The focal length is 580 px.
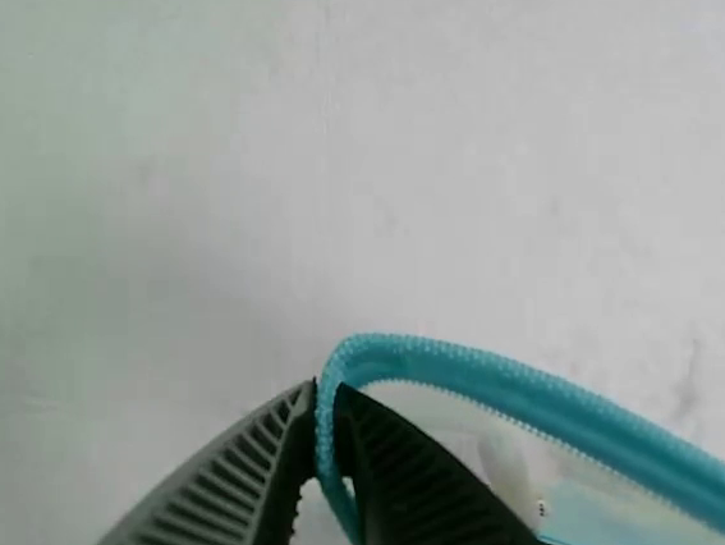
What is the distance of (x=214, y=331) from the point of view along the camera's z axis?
0.969 feet

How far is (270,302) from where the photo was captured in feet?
0.970

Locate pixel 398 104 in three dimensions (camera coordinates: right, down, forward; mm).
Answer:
(19, -89, 307)

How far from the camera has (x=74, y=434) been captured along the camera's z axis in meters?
0.292

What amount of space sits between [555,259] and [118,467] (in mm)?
243

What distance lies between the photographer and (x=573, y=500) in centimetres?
24.3

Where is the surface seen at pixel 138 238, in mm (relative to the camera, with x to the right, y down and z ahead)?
(-119, -18, 305)

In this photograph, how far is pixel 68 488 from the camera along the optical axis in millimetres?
289

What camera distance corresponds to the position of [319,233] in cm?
29.9

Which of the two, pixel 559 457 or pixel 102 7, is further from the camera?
pixel 102 7

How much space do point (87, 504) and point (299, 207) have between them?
18.4cm

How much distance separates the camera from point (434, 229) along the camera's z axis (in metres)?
0.297

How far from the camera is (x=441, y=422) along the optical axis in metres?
0.250

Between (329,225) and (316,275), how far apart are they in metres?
0.027

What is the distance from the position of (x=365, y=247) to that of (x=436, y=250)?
37 mm

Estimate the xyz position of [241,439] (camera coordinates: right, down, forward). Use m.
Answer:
(-0.022, 0.031, 0.106)

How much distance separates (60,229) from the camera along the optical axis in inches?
12.15

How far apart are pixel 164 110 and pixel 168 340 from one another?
12.5cm

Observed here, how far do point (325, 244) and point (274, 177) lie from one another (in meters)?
0.046
